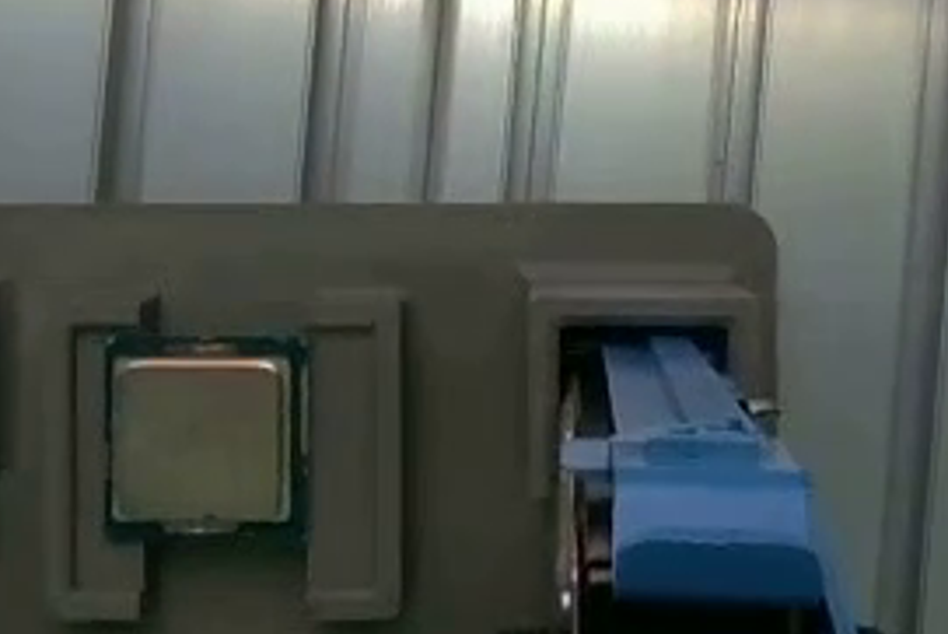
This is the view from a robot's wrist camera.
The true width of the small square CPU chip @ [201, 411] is 1.3 in.
